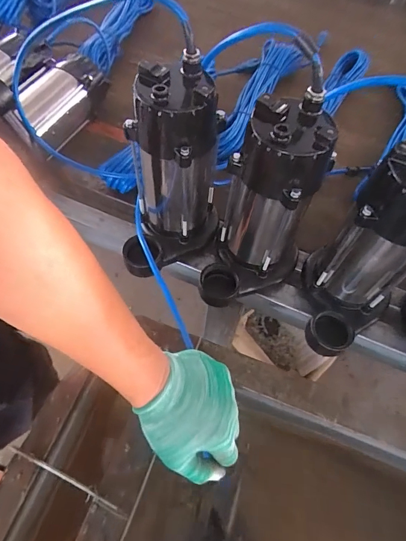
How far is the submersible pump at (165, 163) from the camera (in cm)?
44.3
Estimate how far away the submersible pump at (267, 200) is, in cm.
42.3
